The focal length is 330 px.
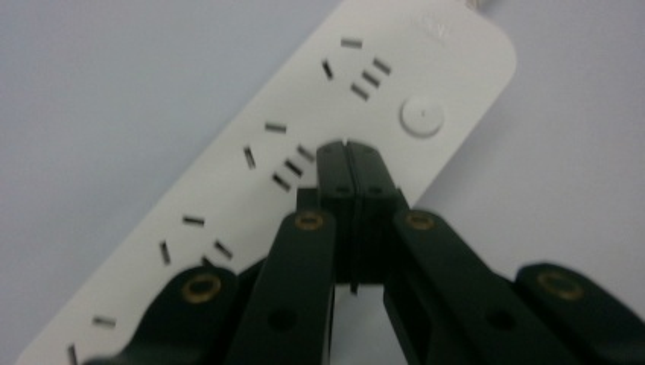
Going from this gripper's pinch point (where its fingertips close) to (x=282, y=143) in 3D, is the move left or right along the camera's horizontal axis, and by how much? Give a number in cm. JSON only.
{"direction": "left", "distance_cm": 1.9}

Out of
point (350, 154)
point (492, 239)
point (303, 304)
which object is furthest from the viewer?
point (492, 239)

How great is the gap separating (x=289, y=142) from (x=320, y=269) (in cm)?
6.1

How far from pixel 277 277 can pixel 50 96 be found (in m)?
0.17

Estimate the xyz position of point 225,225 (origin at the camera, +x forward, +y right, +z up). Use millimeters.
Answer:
(108, -32, -14)

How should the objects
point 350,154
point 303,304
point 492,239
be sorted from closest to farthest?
point 303,304 < point 350,154 < point 492,239

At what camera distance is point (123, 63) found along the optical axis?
0.517ft

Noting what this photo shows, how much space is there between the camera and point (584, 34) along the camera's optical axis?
6.11 inches

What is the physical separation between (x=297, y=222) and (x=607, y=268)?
0.449ft

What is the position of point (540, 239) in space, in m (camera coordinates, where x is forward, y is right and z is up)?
(0.137, 0.091, -0.024)

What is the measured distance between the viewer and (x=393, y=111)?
0.11m

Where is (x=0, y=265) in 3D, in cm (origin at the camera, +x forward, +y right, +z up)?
(14.0, -13.8, -3.5)

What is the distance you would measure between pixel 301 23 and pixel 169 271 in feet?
0.41

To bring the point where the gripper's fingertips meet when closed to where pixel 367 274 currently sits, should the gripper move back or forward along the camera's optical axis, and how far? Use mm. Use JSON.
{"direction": "back", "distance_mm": 21}

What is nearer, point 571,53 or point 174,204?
point 174,204

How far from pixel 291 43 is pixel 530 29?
0.11 metres

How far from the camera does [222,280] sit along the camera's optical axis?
0.06 metres

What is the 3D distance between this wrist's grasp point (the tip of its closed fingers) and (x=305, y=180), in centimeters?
1.2

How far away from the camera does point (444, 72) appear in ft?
0.38

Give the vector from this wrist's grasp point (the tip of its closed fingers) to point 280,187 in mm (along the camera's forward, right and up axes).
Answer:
(2, -19, -6)

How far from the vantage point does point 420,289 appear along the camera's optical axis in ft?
0.21

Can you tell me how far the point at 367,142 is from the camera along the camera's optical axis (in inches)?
4.43

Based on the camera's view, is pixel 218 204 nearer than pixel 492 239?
Yes

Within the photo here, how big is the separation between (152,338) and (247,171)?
67mm

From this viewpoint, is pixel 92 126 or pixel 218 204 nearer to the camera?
pixel 218 204

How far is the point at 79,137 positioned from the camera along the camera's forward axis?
5.93 inches

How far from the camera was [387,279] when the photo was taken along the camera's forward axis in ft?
0.28
